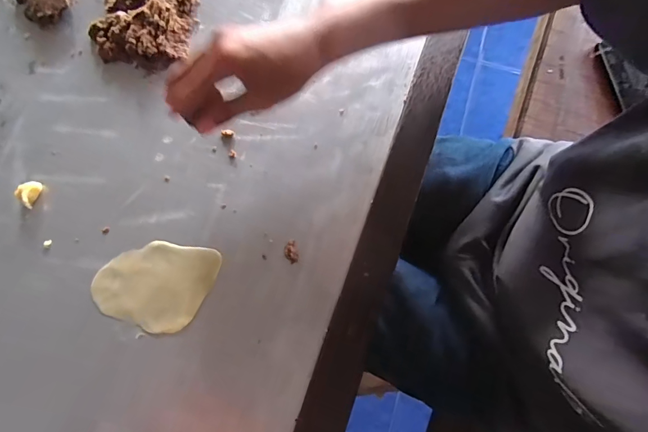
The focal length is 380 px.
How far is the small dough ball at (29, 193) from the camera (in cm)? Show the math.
Endpoints: (39, 182), (23, 206)
True span ≈ 2.6 cm
Span in the image = √((39 − 23)² + (206 − 182)²) = 29 px
Distance = focal length × true span / span in the image = 380 × 2.6 / 29 = 34.1 cm
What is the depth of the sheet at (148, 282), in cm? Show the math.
Endpoints: (90, 286), (213, 285)
True span ≈ 10.4 cm
Span in the image = √((213 − 90)² + (286 − 285)²) = 123 px
Distance = focal length × true span / span in the image = 380 × 10.4 / 123 = 32.1 cm
